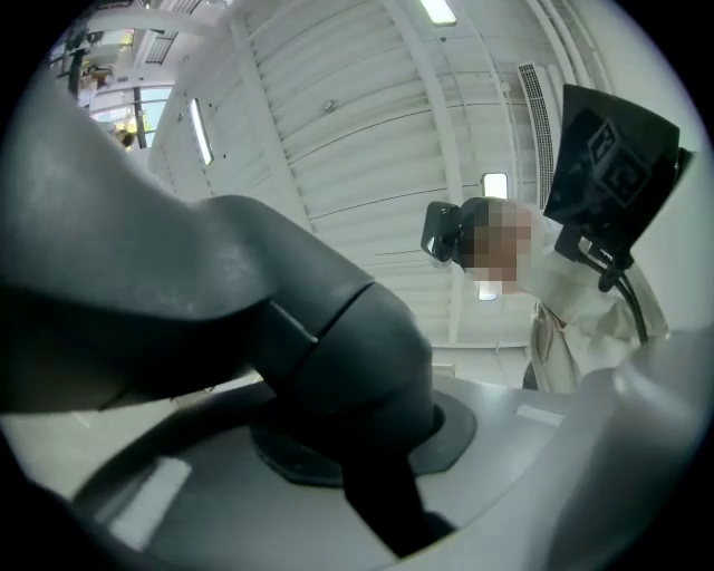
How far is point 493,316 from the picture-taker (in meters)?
1.723

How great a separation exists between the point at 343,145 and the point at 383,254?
3.951ft

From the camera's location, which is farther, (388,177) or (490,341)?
(490,341)

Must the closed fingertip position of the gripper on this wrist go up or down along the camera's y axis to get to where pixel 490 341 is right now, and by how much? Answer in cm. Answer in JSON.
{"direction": "down", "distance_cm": 76.5}

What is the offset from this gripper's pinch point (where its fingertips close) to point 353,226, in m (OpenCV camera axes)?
(-0.037, -0.678, 1.701)

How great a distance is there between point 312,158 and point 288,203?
0.563 m

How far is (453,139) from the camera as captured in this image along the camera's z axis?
0.922 m

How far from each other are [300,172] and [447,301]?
2.285m

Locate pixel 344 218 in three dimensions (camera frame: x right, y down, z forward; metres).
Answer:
(-0.127, -0.720, 1.786)

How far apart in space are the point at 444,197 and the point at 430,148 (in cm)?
44.5

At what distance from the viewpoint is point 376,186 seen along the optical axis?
4.857 ft

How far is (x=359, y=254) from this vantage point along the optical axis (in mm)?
1983

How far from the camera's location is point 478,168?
1.070 meters

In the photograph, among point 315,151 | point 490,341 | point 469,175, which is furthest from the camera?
point 490,341

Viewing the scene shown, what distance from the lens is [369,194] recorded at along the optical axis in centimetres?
154.6

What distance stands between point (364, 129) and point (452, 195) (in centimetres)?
97.0

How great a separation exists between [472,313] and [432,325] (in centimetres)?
56.1

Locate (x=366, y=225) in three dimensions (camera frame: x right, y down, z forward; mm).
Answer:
(116, -616, 1749)

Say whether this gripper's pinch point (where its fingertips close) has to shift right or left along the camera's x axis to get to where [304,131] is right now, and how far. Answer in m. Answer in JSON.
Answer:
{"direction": "left", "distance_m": 0.540}

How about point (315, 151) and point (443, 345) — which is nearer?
point (315, 151)

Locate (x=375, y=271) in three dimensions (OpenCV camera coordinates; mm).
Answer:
(241, -142, 2039)

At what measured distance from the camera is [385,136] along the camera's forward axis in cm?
118.3

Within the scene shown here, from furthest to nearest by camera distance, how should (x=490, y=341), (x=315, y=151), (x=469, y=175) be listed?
(x=490, y=341)
(x=315, y=151)
(x=469, y=175)

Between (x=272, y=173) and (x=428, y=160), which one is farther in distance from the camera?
(x=272, y=173)

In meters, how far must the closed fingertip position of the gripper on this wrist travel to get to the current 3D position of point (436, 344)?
2.546

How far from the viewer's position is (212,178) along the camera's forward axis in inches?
80.89

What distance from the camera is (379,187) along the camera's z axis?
1.474 metres
